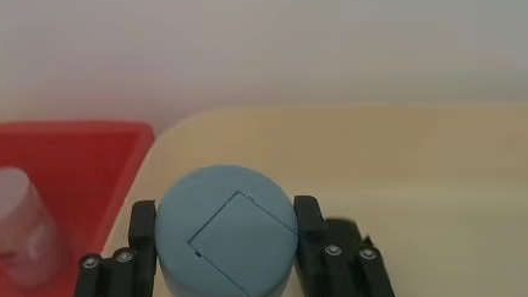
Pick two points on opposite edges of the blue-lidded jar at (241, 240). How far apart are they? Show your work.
True size: about 4.5 cm
Edges: (157, 240), (297, 240)
Size in the image = 297 - 157 = 140 px
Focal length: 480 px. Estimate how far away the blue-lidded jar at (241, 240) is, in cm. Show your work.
Distance from the camera = focal length * true size / size in the image = 480 * 4.5 / 140 = 15.4 cm
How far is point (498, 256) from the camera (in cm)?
30.2
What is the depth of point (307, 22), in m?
0.35
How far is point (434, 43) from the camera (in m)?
0.33
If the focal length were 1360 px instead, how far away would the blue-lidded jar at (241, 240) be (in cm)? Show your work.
Distance from the camera = focal length * true size / size in the image = 1360 * 4.5 / 140 = 43.7 cm
